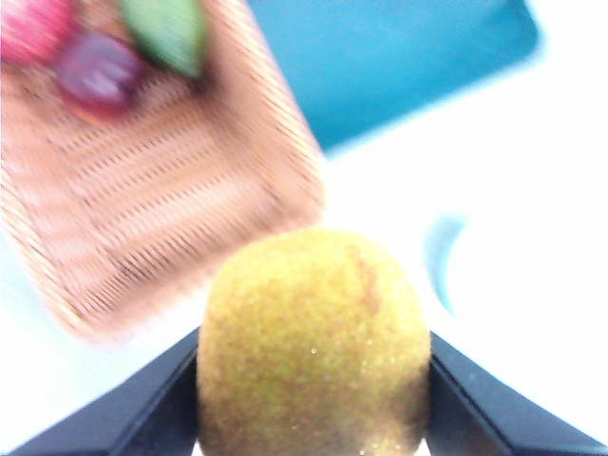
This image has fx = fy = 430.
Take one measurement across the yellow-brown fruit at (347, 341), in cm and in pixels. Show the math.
Physical span ≈ 4.8 cm
Edge pixels: (199, 341), (429, 341)
Span in the image = 429 - 199 = 230 px
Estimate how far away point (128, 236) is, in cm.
32.8
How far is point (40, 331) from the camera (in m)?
0.322
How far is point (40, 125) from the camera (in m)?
0.324
